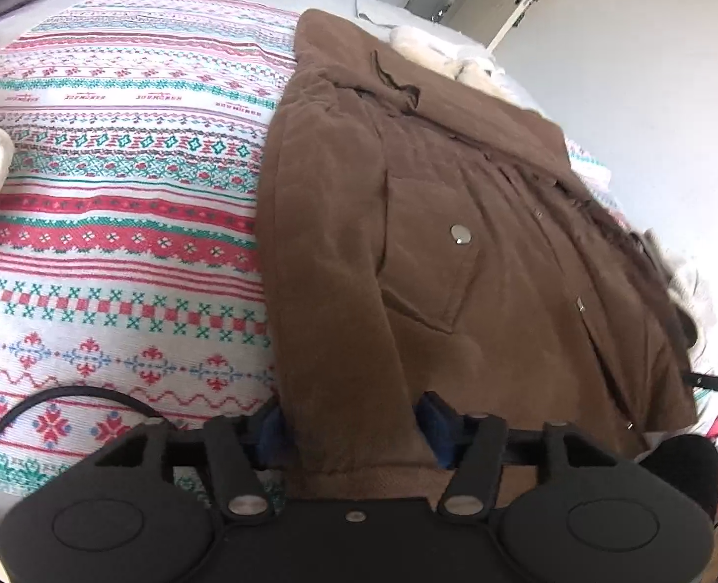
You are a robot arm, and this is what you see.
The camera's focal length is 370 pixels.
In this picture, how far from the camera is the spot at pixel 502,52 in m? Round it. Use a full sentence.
The estimated depth of the spot at pixel 502,52 from the camera is 1.83 m.
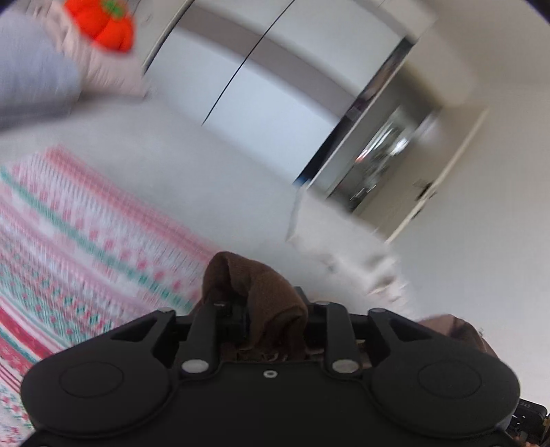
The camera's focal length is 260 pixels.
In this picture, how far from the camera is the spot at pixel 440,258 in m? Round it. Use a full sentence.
The estimated depth of the spot at pixel 440,258 from the camera is 1.51 m.
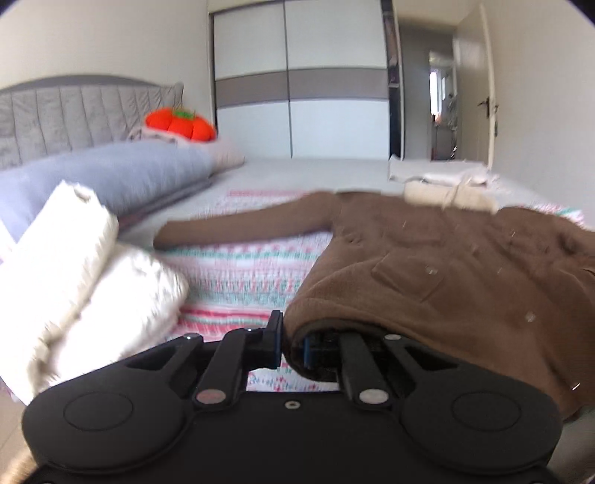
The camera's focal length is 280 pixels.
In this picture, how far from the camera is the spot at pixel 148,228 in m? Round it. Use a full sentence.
The estimated depth of the spot at pixel 148,228 from the camera is 0.60 m.
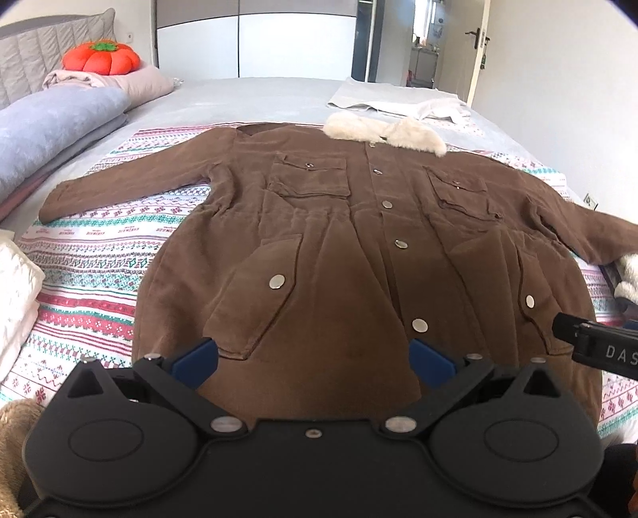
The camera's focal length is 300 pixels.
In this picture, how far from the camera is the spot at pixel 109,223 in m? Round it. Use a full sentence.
The estimated depth of the spot at pixel 109,223 from the camera is 0.34 m.
